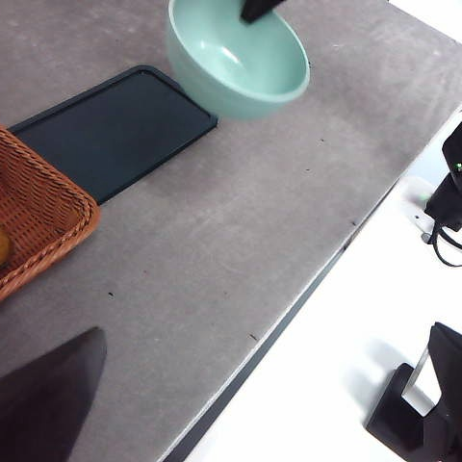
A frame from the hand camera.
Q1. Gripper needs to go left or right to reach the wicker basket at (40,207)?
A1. left

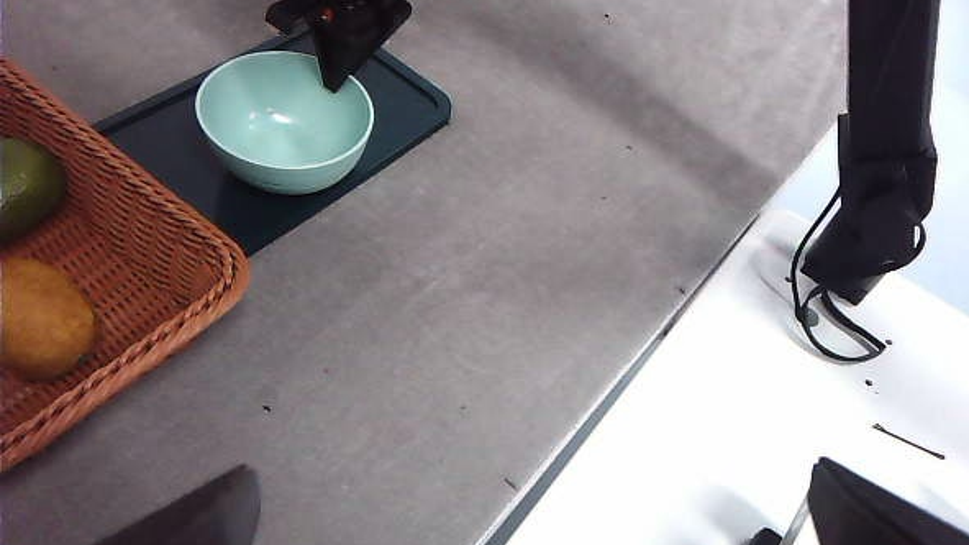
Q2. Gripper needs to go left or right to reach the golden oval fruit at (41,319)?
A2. left

